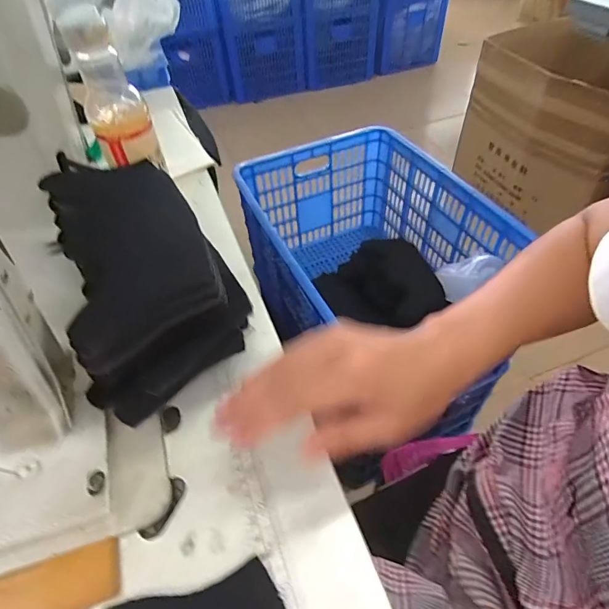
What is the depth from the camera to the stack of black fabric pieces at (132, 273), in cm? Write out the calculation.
Edges: (58, 153), (199, 375)
True span across the line of sight ≈ 22.3 cm
Apparent span = √((199 − 58)² + (375 − 153)²) = 263 px
Focal length ≈ 400 px
Depth = focal length × true span ÷ apparent span = 400 × 22.3 ÷ 263 = 33.9 cm
